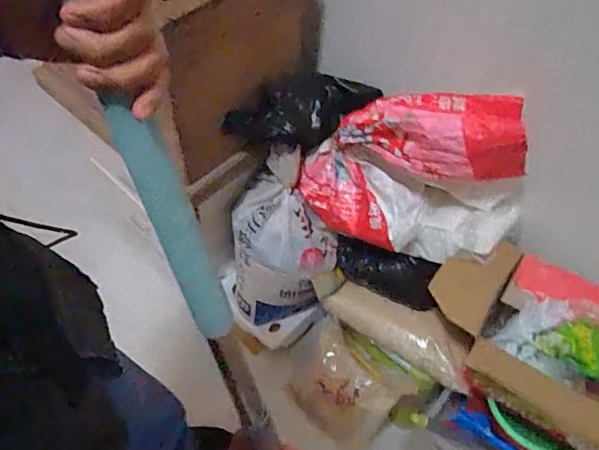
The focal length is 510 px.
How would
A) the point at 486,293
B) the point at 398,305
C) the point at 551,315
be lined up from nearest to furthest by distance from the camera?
the point at 551,315 < the point at 486,293 < the point at 398,305

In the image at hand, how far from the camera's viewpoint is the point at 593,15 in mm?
728

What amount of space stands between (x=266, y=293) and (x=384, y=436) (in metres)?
0.446

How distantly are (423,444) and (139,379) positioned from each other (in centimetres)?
74.8

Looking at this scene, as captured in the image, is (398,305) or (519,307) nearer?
(519,307)

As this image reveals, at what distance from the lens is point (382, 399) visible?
3.809 feet

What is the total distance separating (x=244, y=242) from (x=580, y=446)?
784mm

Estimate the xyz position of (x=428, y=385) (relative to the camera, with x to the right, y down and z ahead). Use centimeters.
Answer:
(28.3, 35.1, 111.4)

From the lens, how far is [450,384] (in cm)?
108.4

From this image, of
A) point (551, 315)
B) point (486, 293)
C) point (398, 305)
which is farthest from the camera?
point (398, 305)

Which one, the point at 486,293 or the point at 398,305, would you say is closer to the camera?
the point at 486,293

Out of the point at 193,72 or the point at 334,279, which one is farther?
the point at 334,279

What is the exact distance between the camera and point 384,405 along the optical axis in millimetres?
1164

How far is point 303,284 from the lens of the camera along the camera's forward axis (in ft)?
4.006

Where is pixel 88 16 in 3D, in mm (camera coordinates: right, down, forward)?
(-110, -108, 265)

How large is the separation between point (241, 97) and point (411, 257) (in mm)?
480

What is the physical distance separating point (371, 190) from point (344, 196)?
0.062m

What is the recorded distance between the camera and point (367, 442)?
1232 mm

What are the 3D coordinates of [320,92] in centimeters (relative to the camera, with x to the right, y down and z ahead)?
(4.4, -27.3, 104.6)

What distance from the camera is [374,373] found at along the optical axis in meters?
1.171

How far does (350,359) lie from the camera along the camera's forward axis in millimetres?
1194

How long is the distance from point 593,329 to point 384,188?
0.441 metres

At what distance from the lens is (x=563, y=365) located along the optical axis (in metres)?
0.912
